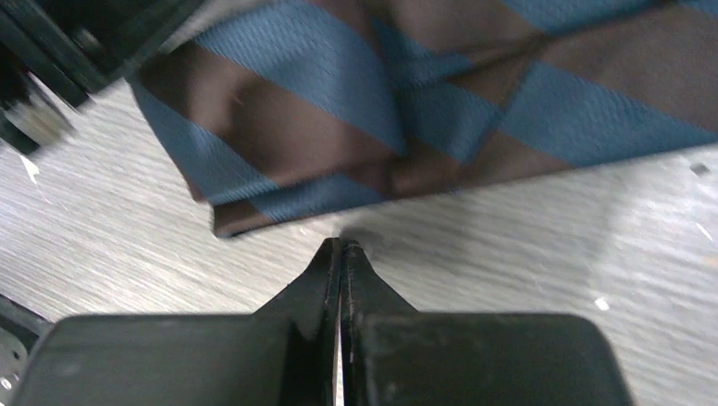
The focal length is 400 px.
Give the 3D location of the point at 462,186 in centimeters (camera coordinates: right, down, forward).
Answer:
(3.2, -0.5, 12.7)

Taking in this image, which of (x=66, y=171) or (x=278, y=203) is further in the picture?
(x=66, y=171)

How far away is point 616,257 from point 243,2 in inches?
5.83

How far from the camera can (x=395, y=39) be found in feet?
0.395

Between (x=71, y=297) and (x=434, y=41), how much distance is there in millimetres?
239

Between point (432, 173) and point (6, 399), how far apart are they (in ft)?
1.084

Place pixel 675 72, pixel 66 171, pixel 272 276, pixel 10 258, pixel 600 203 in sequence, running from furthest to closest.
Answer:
pixel 10 258
pixel 66 171
pixel 272 276
pixel 600 203
pixel 675 72

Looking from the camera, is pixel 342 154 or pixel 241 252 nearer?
pixel 342 154

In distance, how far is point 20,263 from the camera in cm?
23.4

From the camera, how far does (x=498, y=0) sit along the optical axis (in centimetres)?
11.0

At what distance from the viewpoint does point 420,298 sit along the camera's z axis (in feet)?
0.481

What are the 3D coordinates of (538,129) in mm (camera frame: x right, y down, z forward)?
(50, -21, 113)

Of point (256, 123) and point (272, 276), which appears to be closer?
point (256, 123)

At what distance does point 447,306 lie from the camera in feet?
0.472

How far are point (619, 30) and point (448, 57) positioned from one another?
0.140ft

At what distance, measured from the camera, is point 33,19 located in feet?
0.255

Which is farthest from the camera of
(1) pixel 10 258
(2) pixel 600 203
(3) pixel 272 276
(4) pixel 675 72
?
(1) pixel 10 258

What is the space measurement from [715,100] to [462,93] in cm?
6.0

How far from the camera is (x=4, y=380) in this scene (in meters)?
0.250

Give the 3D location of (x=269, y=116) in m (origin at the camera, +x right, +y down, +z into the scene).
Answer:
(-0.023, -0.023, 0.104)

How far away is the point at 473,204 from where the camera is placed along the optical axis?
0.131 metres

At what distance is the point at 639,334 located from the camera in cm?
12.4

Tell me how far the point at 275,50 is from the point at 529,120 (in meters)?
0.072
